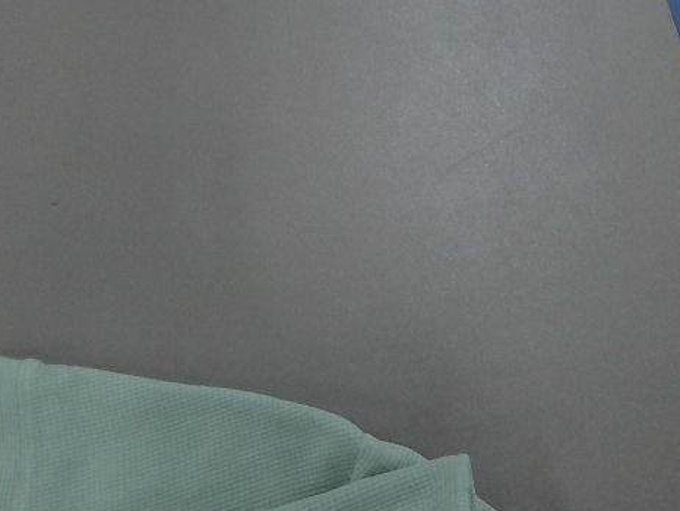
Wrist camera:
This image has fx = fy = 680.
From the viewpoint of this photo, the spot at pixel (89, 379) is 30.5 centimetres away.
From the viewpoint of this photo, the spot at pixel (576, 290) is 29.9 centimetres away.
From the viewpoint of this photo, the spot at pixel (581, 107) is 32.6 centimetres away.
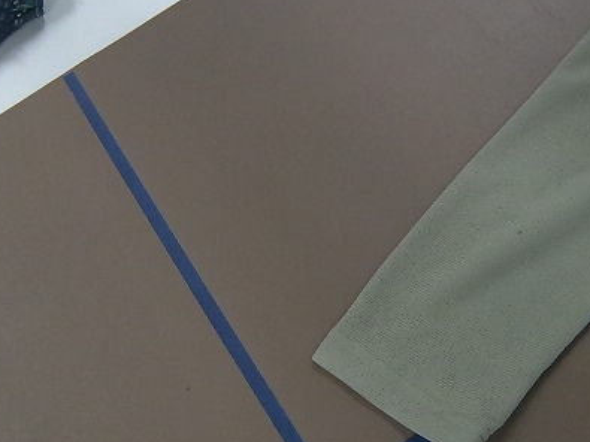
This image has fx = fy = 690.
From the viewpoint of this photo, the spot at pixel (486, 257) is 44.4 centimetres away.
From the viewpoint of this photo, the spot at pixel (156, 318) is 48.4 centimetres away.
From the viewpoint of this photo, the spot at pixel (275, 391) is 44.4 centimetres away.
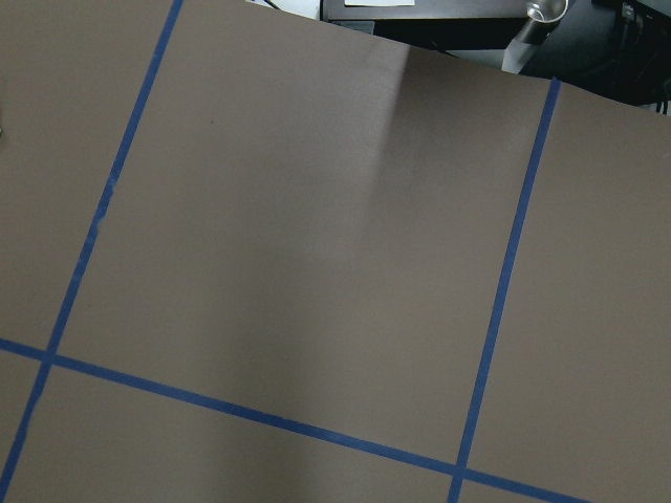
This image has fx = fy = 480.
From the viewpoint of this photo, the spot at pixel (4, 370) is 45.4 centimetres away.
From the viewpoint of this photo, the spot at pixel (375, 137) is 49.3 centimetres away.
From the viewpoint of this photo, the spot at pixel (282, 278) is 47.2 centimetres away.
